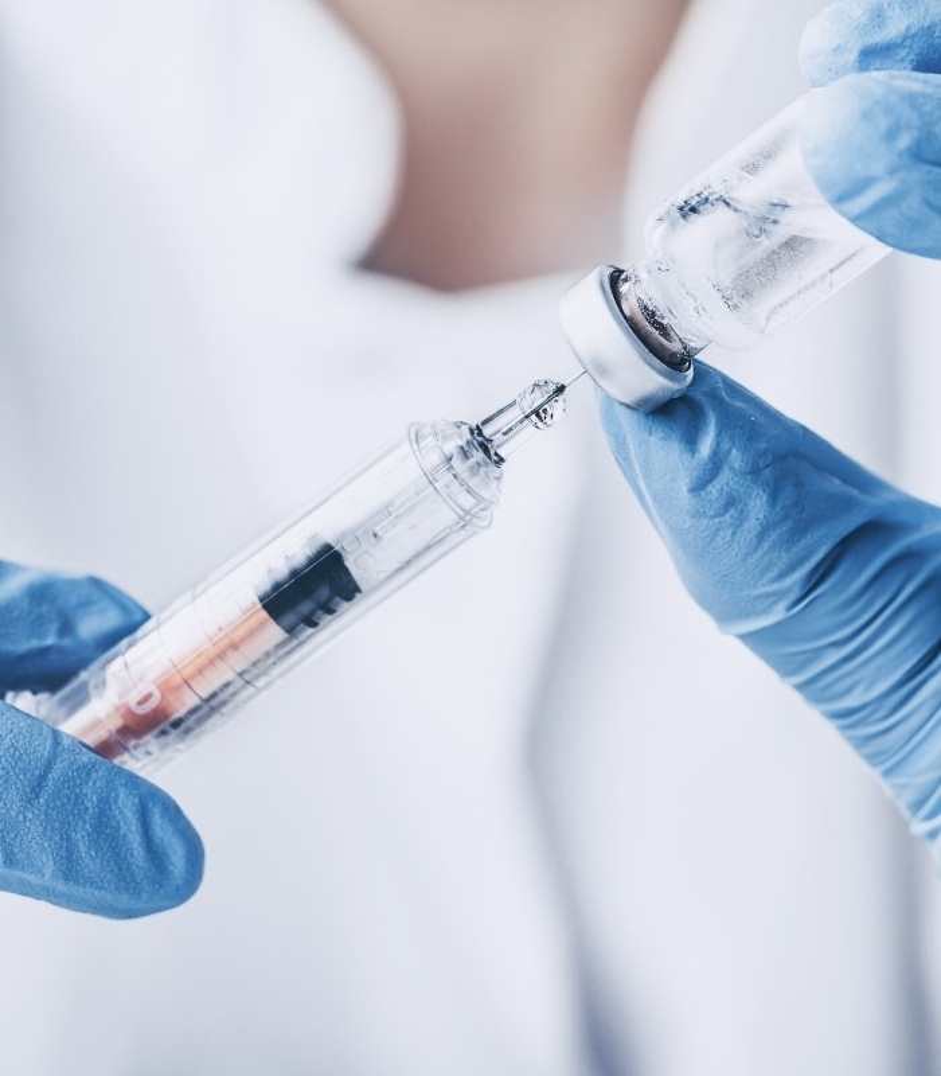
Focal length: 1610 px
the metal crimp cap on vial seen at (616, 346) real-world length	1.9cm
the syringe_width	1.7cm
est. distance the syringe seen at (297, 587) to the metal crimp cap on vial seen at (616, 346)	5.9cm
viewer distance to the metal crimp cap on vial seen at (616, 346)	20.3cm
